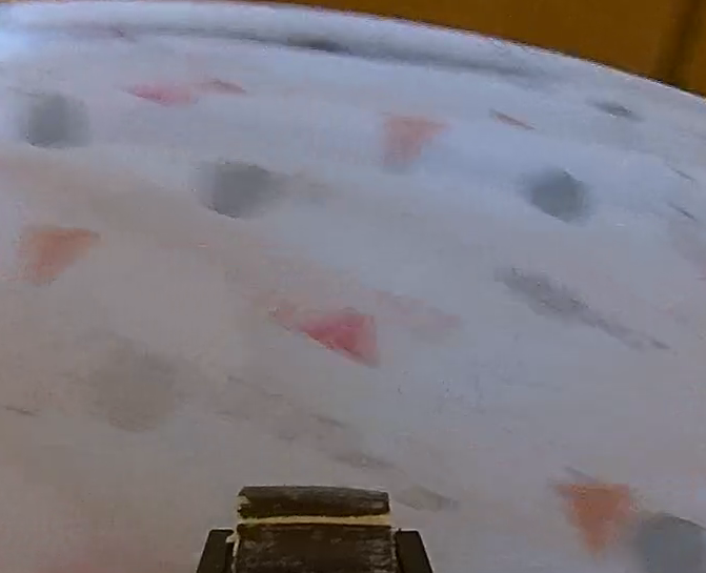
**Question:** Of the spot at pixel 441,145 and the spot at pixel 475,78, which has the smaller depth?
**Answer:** The spot at pixel 441,145 is in front.

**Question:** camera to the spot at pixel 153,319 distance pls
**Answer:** 0.194 m or so.

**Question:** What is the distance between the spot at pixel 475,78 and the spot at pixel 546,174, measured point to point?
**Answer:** It's about 0.122 m.

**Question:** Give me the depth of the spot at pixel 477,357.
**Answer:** It's roughly 0.200 m from the lens.

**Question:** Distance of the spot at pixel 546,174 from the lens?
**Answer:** The spot at pixel 546,174 sits about 0.278 m away.

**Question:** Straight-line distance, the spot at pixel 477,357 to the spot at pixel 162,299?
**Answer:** Roughly 0.102 m in a straight line.

